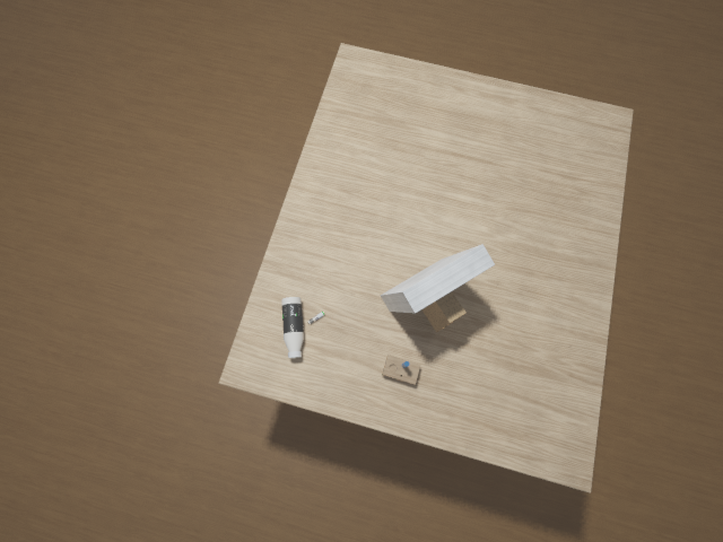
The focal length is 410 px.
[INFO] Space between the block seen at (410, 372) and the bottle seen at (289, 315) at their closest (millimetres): 189 millimetres
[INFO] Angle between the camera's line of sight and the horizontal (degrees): 74°
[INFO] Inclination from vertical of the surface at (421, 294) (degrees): 77°
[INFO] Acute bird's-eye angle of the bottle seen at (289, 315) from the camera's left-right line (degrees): 84°
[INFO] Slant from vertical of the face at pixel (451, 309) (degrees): 89°
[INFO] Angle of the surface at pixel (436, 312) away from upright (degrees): 1°
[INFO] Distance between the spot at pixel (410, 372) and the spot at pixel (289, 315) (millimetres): 304 millimetres
